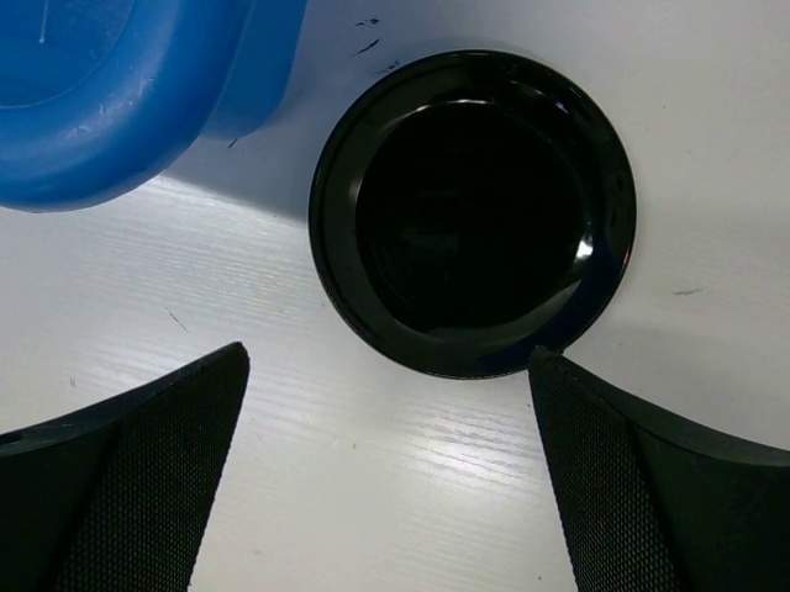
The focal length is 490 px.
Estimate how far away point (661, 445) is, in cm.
7.5
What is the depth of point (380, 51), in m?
0.230
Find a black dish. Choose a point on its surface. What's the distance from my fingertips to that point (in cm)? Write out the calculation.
Where the fingertips would meet: pixel (386, 354), depth ≈ 14.9 cm
Black dish: pixel (473, 200), depth ≈ 23.1 cm
Ahead = object depth - fingertip depth = 23.1 - 14.9 = 8.2 cm
Right of the fingertips ≈ 3.8 cm
Down from the fingertips ≈ -6.3 cm
Straight-line distance = sqrt(ahead^2 + right^2 + down^2) = sqrt(8.2^2 + 3.8^2 + (-6.3)^2) = 11.0 cm
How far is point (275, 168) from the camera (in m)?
0.241
